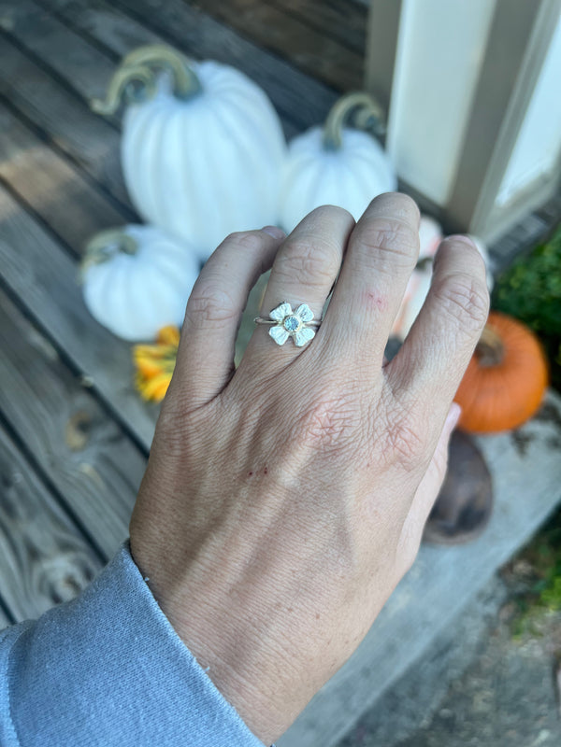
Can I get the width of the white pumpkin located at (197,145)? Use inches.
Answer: Approx. 8.3 inches
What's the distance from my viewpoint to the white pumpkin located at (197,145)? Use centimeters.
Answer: Approx. 95.9 centimeters
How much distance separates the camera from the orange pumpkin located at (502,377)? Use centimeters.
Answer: Approx. 98.1 centimeters
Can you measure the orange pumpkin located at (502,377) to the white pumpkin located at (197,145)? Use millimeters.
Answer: Approx. 485 millimeters
